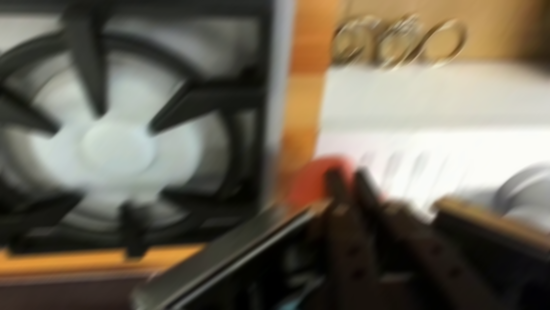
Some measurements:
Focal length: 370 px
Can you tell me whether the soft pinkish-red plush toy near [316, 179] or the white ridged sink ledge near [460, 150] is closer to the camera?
The soft pinkish-red plush toy.

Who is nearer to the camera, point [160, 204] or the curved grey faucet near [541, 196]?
Point [160, 204].

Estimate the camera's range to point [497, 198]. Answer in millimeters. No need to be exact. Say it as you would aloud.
Two hundred forty-four millimetres.

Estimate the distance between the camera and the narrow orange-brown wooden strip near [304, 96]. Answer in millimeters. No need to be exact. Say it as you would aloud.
One hundred eighty-three millimetres.

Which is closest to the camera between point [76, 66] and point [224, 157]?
Point [76, 66].

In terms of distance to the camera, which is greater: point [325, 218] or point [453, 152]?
Point [453, 152].

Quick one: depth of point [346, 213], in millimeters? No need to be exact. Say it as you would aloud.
One hundred twenty-four millimetres.

